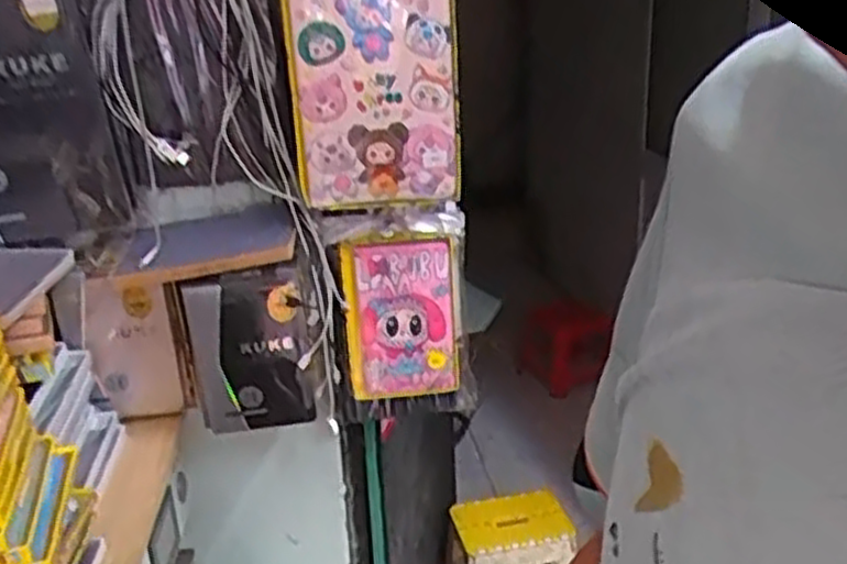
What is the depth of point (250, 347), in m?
1.131
